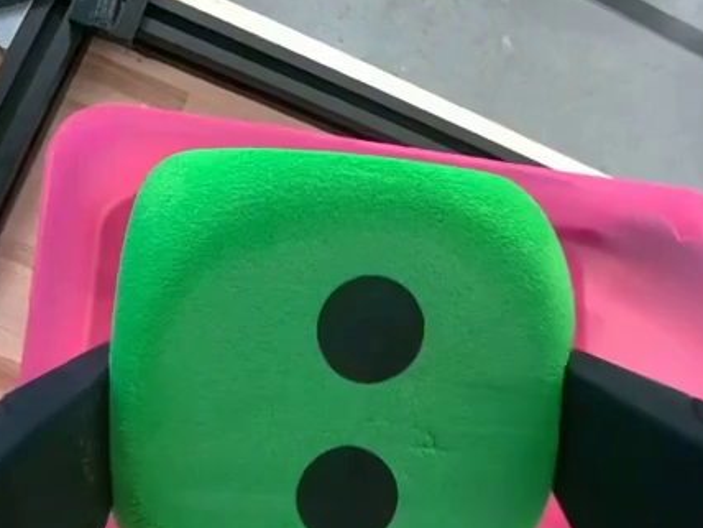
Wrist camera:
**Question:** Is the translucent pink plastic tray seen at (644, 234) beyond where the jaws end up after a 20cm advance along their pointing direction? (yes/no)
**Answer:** no

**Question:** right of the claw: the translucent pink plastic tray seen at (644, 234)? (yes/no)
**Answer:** yes

